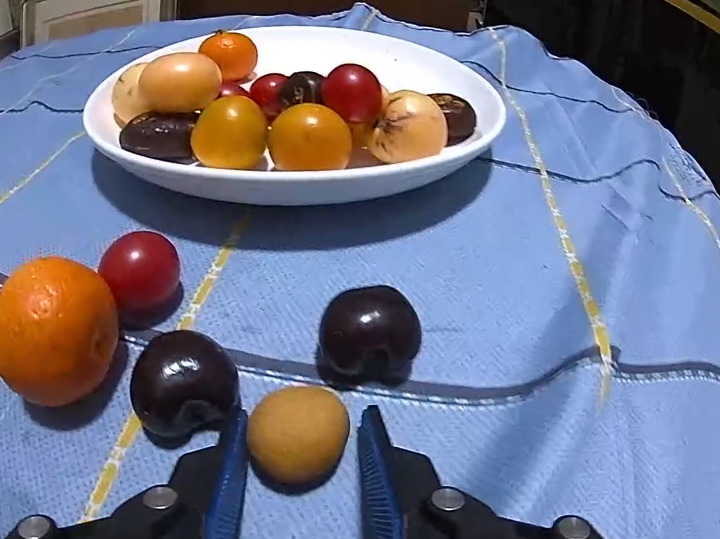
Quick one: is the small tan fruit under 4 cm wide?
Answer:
yes
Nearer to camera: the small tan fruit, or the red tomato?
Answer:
small tan fruit
